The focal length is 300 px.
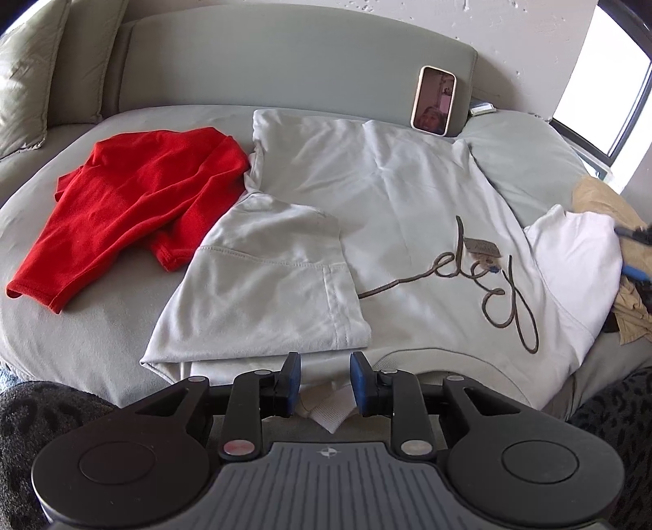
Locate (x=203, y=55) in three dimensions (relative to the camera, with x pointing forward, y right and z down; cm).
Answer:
(48.7, -28.5, -51.9)

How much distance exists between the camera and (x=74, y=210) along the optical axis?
0.766 ft

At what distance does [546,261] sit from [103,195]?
50.2 cm

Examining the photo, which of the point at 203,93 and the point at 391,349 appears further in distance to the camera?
the point at 203,93

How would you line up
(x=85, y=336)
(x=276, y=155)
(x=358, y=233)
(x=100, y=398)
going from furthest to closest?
(x=276, y=155) → (x=358, y=233) → (x=85, y=336) → (x=100, y=398)

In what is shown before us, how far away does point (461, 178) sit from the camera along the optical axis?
41.7cm

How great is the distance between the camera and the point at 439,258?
27.6cm

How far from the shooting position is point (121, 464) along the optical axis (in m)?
0.046

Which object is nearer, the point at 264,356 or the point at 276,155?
the point at 264,356

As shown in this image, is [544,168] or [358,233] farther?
[544,168]

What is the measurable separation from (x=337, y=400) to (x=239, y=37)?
707 mm

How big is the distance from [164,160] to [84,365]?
0.808 feet

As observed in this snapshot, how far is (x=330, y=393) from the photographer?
0.174 meters

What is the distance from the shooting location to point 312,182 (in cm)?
34.8

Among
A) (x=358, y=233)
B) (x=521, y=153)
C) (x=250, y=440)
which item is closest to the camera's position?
(x=250, y=440)

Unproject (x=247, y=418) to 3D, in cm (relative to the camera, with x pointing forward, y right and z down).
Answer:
(7.2, -2.2, 3.4)

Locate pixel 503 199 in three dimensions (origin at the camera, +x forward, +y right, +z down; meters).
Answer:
(0.387, 0.253, -0.131)

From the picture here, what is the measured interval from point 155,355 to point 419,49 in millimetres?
700

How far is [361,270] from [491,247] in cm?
16.2

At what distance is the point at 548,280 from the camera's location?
27.9 centimetres

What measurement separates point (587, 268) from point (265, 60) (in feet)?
2.220

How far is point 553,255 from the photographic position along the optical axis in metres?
0.298

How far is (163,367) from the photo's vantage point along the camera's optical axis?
168 millimetres
